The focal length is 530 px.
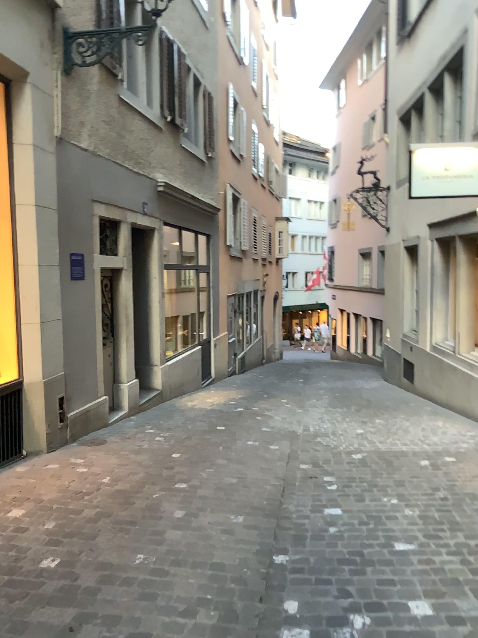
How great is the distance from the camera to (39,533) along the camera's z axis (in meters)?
3.08

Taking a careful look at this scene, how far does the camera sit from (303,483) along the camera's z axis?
13.5 ft

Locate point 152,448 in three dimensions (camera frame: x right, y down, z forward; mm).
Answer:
(-808, 1280, 4949)

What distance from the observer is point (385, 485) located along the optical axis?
4.00 m

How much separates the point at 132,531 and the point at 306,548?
1.03 metres

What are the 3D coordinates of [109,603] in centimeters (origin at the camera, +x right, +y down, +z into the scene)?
(-58, 132, 238)

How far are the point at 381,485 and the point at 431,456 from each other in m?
1.00

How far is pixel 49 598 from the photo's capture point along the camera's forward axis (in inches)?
95.0

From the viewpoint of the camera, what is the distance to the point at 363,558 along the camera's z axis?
2.86m

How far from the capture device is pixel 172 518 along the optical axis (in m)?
3.34

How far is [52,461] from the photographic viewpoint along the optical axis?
450 cm

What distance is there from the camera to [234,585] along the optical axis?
2572 millimetres

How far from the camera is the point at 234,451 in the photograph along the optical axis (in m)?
4.98

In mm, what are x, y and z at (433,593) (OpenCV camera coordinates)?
(925, 1331, 2500)
